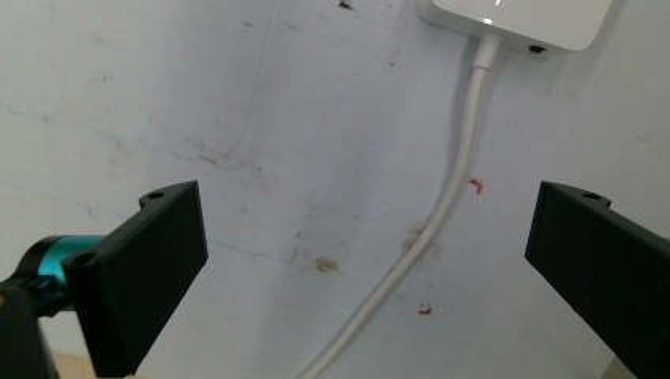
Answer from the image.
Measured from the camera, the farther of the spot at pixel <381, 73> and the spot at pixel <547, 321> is the spot at pixel <547, 321>.
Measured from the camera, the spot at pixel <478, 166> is 22 cm away.
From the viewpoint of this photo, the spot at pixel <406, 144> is 21 cm away.
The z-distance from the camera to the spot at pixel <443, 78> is 20 cm.
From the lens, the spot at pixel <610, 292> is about 7 cm away.
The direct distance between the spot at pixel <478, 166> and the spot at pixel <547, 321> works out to 13 cm.
